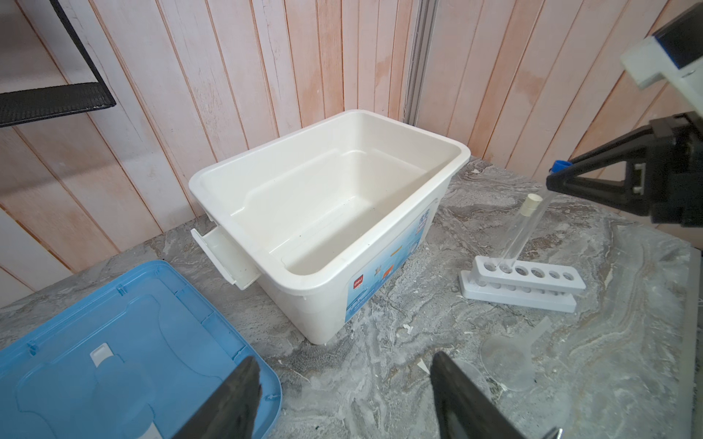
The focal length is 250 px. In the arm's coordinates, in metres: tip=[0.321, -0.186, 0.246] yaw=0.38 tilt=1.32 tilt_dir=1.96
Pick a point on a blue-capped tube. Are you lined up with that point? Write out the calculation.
Blue-capped tube: pixel (561, 165)
Going straight down, the gripper lands: below the picture
Error right in the picture: about 0.239 m
Error up in the picture: about 0.200 m
Picture right, in the arm's axes = (cos(yaw), sin(yaw)) = (cos(0.38), sin(0.38)) = (0.929, 0.371)
Picture up, in the arm's axes = (-sin(yaw), cos(yaw)) = (-0.371, 0.929)
Move = error right * picture right + error up * picture up = 0.239 * (0.929, 0.371) + 0.200 * (-0.371, 0.929) = (0.148, 0.274) m
Goal = tip + move = (0.321, -0.186) + (0.148, 0.274) = (0.469, 0.088) m
Length of the move = sqrt(0.148^2 + 0.274^2) = 0.311 m
Lined up (within 0.02 m)? 0.311 >= 0.02, so no
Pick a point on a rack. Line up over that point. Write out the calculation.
Rack: pixel (524, 298)
Going straight down, the gripper lands: below the picture
Error right in the picture: about 0.261 m
Error up in the picture: about 0.165 m
Picture right, in the arm's axes = (cos(yaw), sin(yaw)) = (cos(0.38), sin(0.38)) = (0.929, 0.371)
Picture up, in the arm's axes = (-sin(yaw), cos(yaw)) = (-0.371, 0.929)
Move = error right * picture right + error up * picture up = 0.261 * (0.929, 0.371) + 0.165 * (-0.371, 0.929) = (0.181, 0.250) m
Goal = tip + move = (0.321, -0.186) + (0.181, 0.250) = (0.502, 0.064) m
Length of the move = sqrt(0.181^2 + 0.250^2) = 0.309 m
Already lined up (within 0.02 m)? 0.309 >= 0.02, so no
